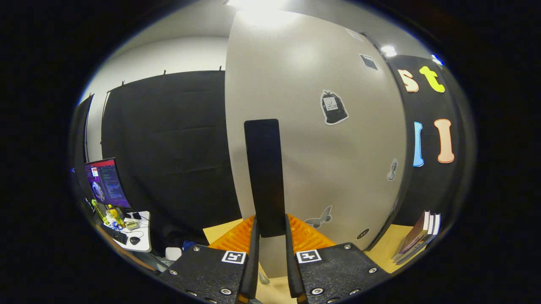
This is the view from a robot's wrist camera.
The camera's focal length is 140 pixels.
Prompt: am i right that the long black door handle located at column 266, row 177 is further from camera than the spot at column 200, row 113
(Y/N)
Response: N.

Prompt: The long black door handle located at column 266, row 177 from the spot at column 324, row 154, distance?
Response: About 3.7 inches.

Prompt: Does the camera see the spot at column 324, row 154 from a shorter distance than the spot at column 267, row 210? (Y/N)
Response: N.

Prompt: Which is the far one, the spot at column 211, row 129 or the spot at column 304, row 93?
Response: The spot at column 211, row 129.

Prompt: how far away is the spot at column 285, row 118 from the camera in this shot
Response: About 6.1 inches.

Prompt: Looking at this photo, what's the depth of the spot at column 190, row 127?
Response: About 32.7 inches.

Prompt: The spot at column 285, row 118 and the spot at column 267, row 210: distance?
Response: About 4.6 inches.

